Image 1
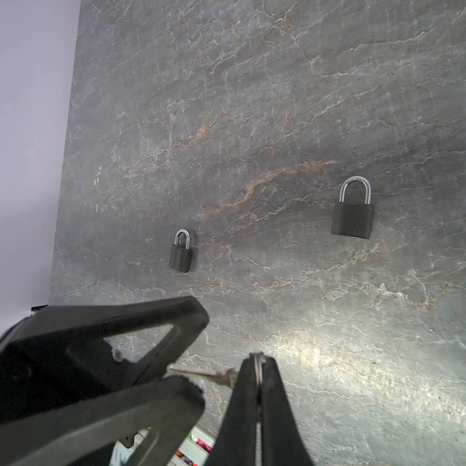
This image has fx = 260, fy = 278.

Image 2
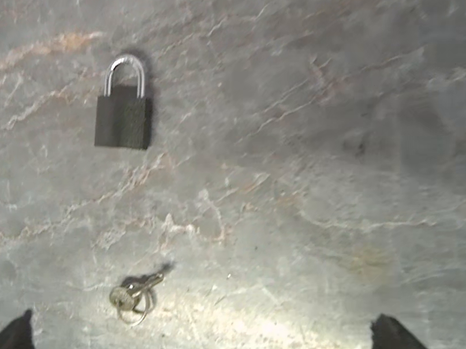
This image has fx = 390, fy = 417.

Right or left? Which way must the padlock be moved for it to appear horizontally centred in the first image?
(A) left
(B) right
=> (A) left
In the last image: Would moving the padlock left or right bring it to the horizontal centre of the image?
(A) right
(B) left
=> (A) right
